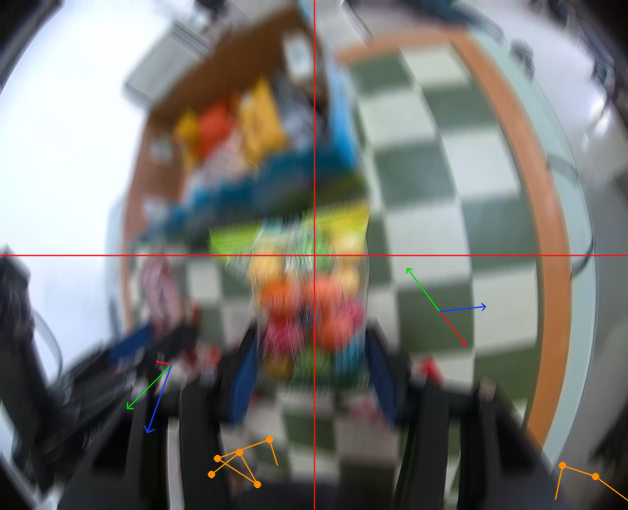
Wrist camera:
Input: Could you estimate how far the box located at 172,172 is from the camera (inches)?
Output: Somewhere near 15.1 inches.
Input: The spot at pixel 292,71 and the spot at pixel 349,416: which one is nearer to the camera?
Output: That's the spot at pixel 292,71.
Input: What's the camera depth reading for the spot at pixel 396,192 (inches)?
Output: Estimated at 8.9 inches.
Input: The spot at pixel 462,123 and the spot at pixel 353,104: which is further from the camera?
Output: Farther: the spot at pixel 353,104
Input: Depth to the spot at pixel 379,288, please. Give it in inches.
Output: It's 9.1 inches away.
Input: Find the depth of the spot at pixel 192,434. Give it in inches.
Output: About 1.9 inches.
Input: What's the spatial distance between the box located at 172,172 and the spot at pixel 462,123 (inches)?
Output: Somewhere around 18.6 inches.
